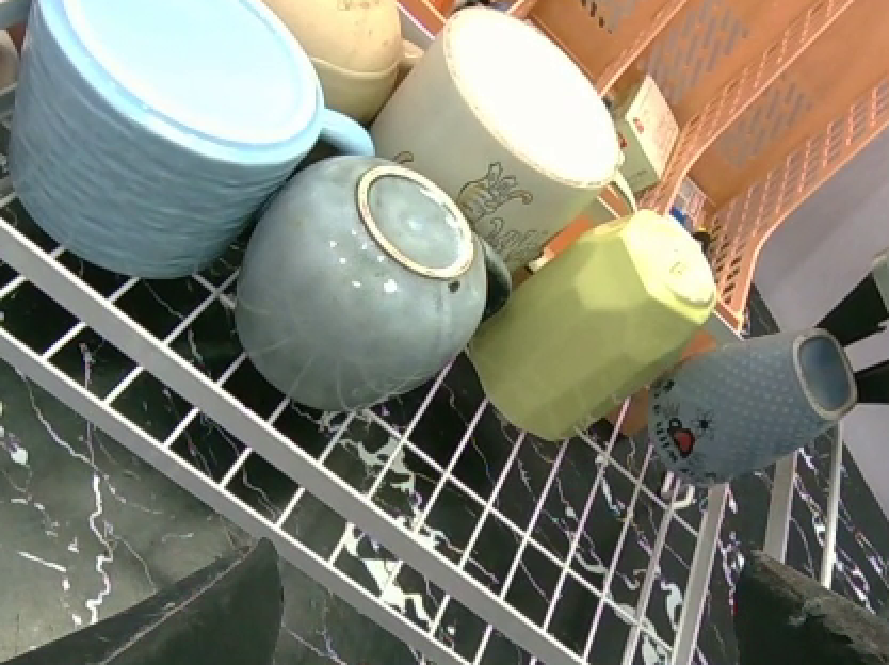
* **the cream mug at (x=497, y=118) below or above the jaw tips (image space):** above
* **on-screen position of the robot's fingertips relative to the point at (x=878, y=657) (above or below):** above
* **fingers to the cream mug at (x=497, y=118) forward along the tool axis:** 25 cm
